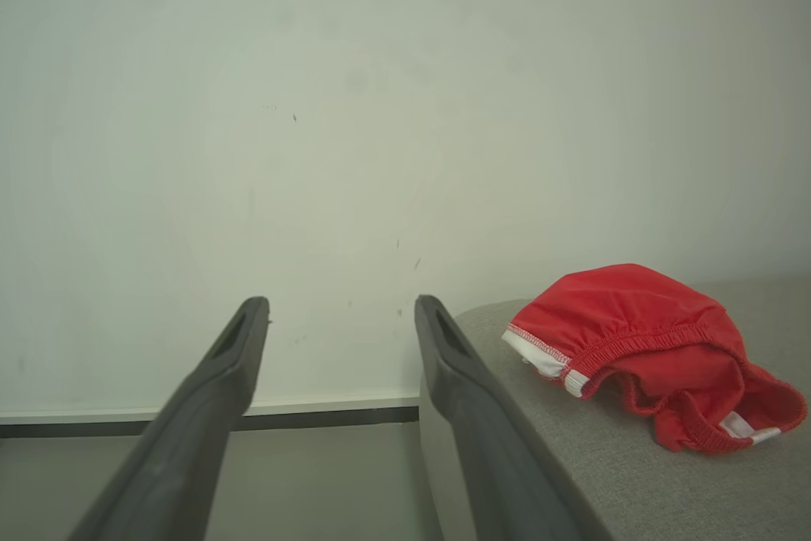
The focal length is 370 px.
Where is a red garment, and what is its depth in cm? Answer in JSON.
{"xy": [617, 324], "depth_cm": 28.1}
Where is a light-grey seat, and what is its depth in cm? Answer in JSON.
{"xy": [752, 494], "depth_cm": 21.6}
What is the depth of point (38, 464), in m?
0.701
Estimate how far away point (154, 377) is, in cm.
71.0
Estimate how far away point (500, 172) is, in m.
0.558
